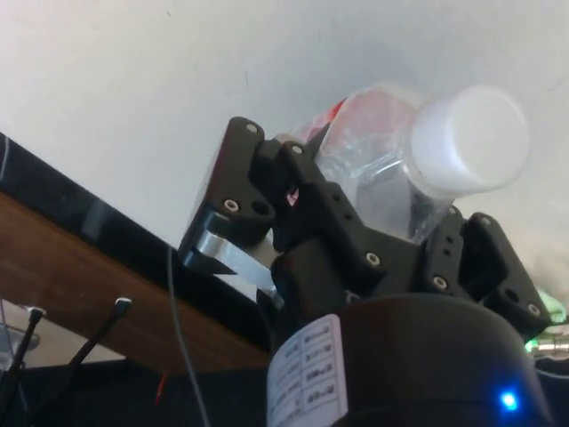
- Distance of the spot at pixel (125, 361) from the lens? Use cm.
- From the lens, the spot at pixel (125, 361) is about 150.6 cm away.
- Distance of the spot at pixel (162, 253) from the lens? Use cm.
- From the lens, the spot at pixel (162, 253) is about 89.2 cm away.
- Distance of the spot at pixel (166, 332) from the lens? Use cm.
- From the lens, the spot at pixel (166, 332) is about 119.1 cm away.
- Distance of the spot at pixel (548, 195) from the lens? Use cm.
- From the lens, the spot at pixel (548, 195) is about 56.9 cm away.
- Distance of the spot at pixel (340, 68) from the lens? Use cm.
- From the lens, the spot at pixel (340, 68) is about 46.5 cm away.
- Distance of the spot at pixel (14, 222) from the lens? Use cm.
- From the lens, the spot at pixel (14, 222) is about 86.4 cm away.
